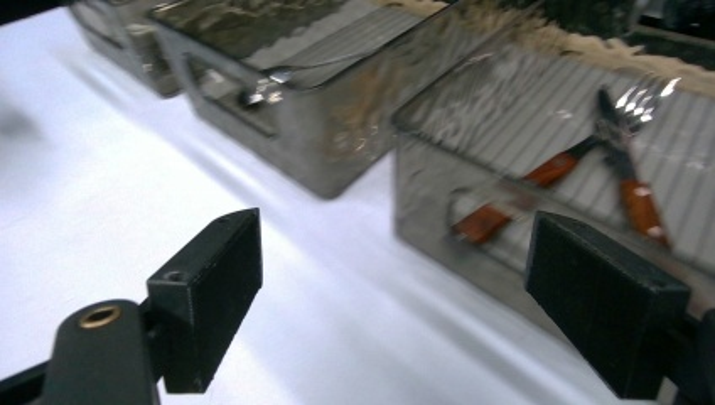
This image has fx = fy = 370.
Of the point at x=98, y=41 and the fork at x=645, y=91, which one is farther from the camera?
the point at x=98, y=41

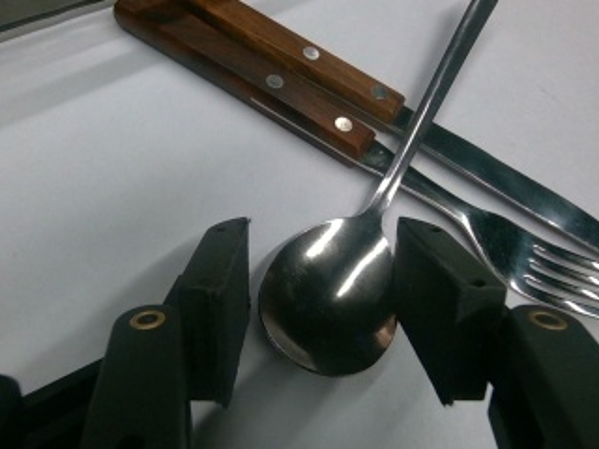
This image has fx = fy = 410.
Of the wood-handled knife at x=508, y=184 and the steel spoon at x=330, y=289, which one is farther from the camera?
the wood-handled knife

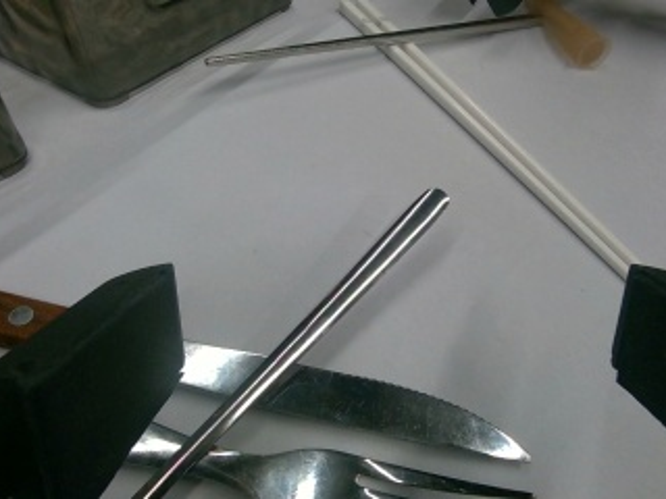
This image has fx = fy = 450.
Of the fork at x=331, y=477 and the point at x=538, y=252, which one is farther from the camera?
the point at x=538, y=252

